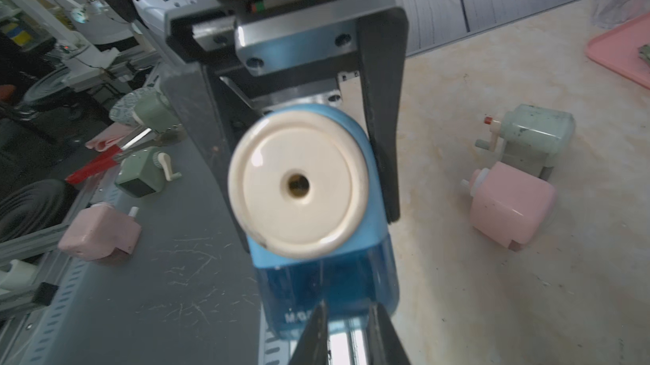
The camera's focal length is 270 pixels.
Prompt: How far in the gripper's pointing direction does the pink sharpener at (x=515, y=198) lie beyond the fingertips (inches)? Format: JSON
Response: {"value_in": 6.5}

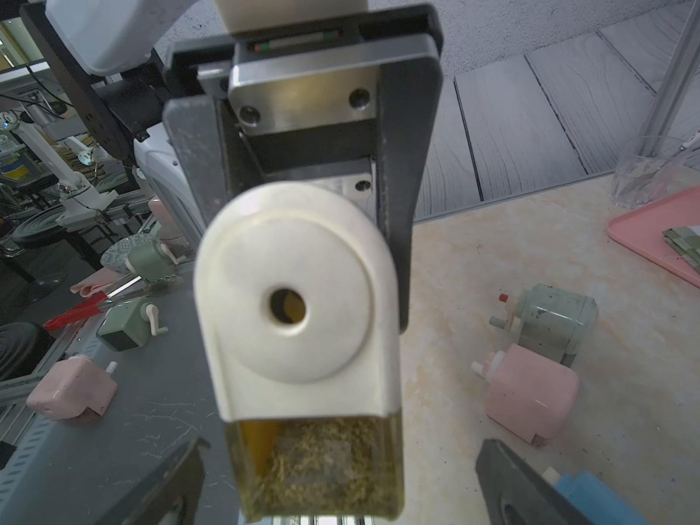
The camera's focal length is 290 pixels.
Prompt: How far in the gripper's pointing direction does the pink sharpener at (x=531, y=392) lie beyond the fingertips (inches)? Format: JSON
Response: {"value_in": 5.4}

